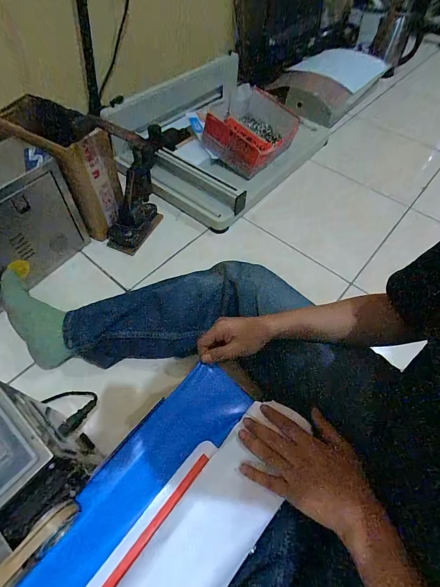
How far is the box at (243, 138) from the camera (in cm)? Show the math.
Edges: (211, 106), (274, 160)
Real size ~ 25.8 cm
Size in the image = sqrt((274 - 211)**2 + (160 - 106)**2) = 83 px
Focal length ~ 300 px
Depth = focal length * real size / size in the image = 300 * 25.8 / 83 = 93.3 cm
